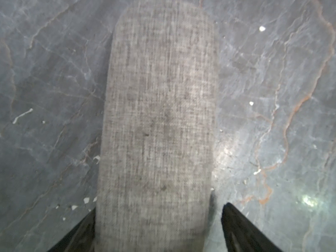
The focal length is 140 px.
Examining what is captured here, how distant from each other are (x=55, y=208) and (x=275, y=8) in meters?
0.220

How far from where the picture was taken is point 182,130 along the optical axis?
0.252 ft

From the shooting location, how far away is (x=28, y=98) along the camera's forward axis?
97 millimetres

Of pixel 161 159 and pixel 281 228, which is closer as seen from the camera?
pixel 161 159

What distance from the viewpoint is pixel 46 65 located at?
0.326ft

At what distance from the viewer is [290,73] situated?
0.383 ft

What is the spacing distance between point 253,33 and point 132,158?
0.426 feet

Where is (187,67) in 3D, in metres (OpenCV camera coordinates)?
(0.011, -0.030, 0.080)

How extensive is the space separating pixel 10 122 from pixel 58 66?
0.048 m

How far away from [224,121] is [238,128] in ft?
0.040

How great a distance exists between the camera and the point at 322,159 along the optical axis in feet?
0.380

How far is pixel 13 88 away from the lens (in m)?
0.097

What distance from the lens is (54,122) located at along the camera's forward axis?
0.322 ft

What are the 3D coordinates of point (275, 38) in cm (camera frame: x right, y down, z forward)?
(8.7, -6.7, 11.7)

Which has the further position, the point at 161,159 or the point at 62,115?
the point at 62,115

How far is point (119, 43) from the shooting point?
0.278ft

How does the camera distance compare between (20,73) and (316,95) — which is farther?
(316,95)

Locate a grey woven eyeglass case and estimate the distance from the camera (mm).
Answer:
(157, 122), 75 mm
